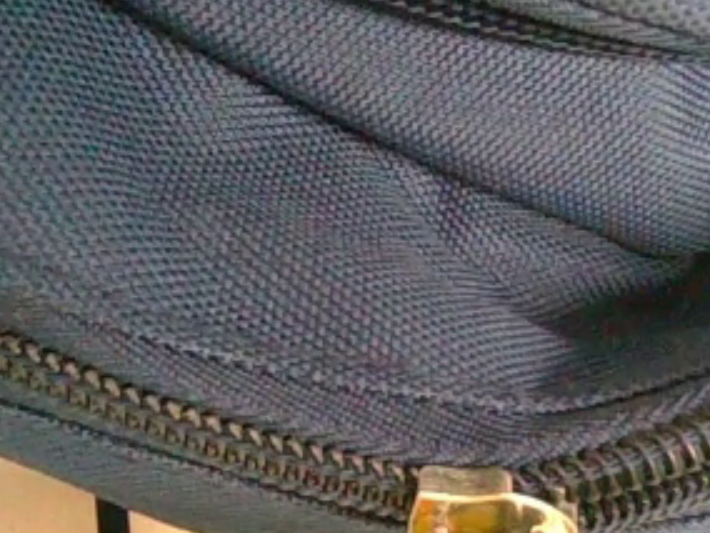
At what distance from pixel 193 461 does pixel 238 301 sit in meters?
0.015

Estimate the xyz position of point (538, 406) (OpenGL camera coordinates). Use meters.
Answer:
(0.016, -0.012, -0.085)

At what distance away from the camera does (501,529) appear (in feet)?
0.276

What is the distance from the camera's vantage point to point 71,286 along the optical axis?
0.077 meters

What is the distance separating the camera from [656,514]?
0.276 feet

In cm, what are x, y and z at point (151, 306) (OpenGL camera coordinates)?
(-1.5, -0.3, -8.0)

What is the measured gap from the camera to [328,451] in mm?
83

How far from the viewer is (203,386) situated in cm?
8.2

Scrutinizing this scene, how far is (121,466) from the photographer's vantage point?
8.7 centimetres

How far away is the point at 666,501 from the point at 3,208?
0.058 metres

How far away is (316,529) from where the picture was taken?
0.090m

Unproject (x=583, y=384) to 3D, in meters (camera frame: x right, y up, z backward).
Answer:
(0.021, -0.011, -0.087)

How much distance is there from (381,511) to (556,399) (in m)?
0.018

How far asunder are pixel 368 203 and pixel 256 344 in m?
0.015

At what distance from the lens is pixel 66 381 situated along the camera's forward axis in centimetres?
8.1

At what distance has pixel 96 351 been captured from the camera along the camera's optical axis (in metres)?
0.080
